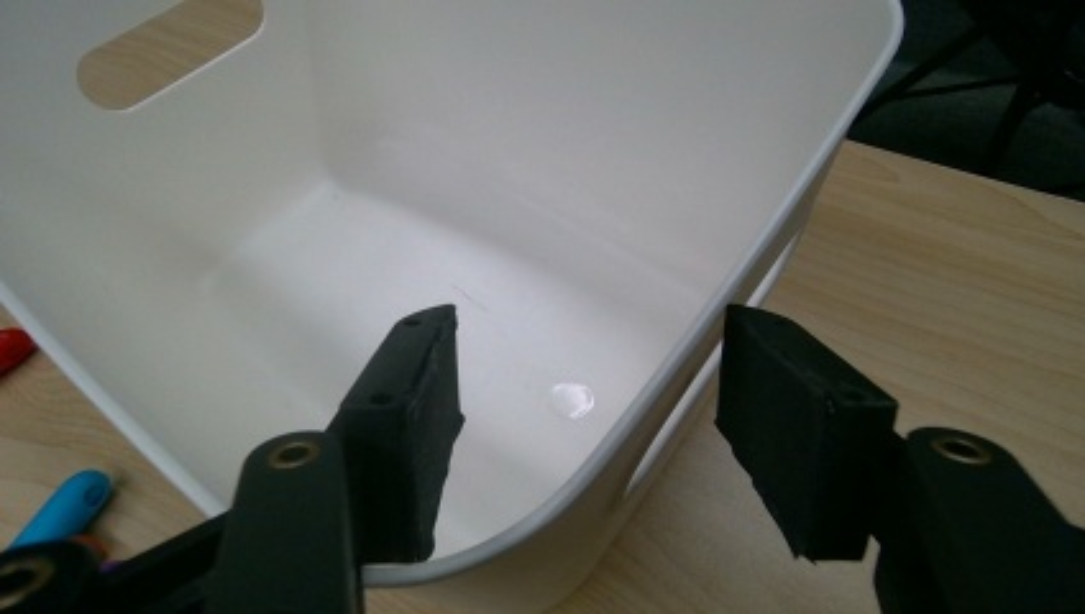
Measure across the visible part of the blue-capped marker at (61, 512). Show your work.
Actual size ≈ 1.6 cm
Edges: (49, 502), (82, 530)
Apparent size = sqrt((82 - 49)^2 + (530 - 502)^2) = 43 px
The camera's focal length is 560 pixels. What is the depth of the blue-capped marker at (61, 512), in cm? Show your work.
Distance = focal length * actual size / apparent size = 560 * 1.6 / 43 = 20.8 cm
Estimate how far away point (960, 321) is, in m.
0.249
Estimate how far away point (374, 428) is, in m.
0.069
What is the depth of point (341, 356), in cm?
25.5
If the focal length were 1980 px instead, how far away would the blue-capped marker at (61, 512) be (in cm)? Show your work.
Distance = focal length * actual size / apparent size = 1980 * 1.6 / 43 = 73.7 cm
